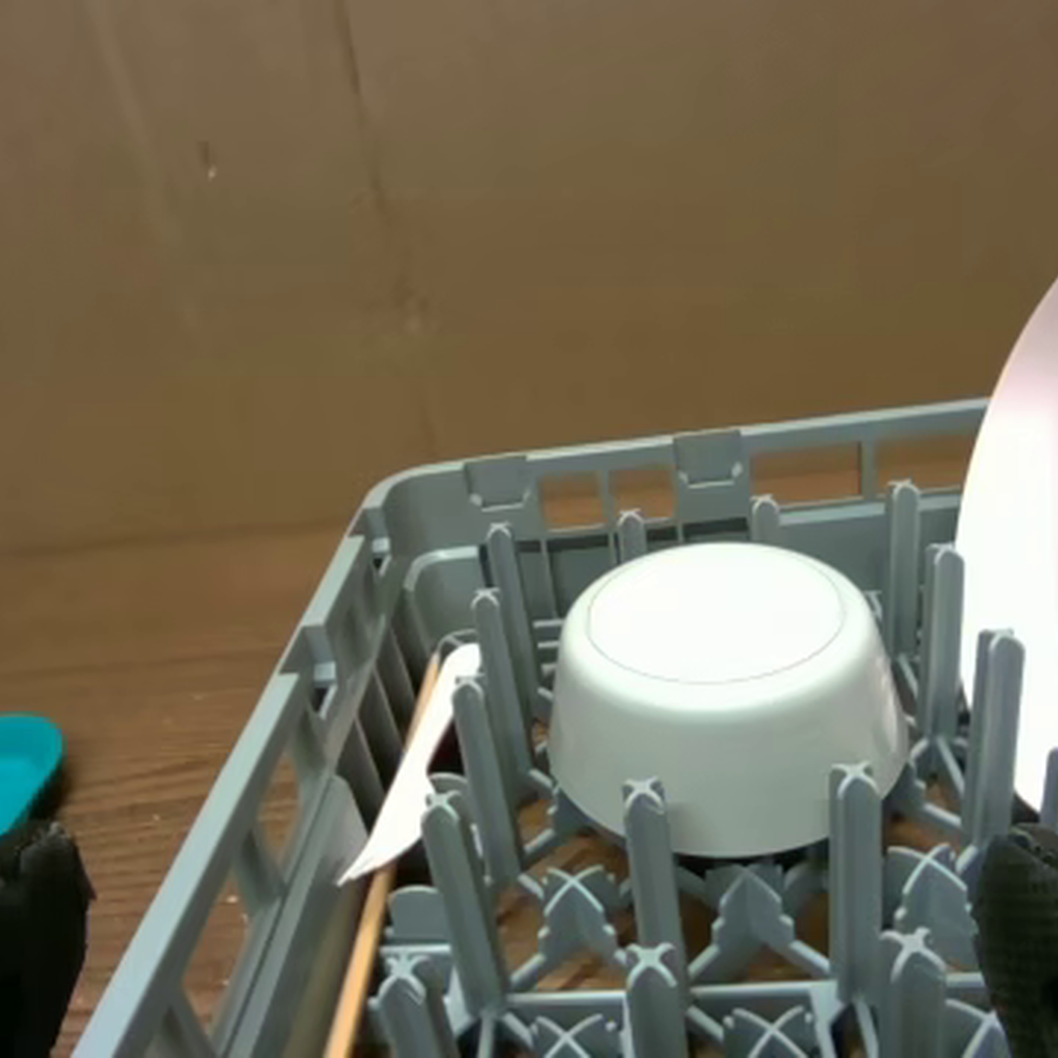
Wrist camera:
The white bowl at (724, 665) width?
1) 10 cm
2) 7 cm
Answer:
1
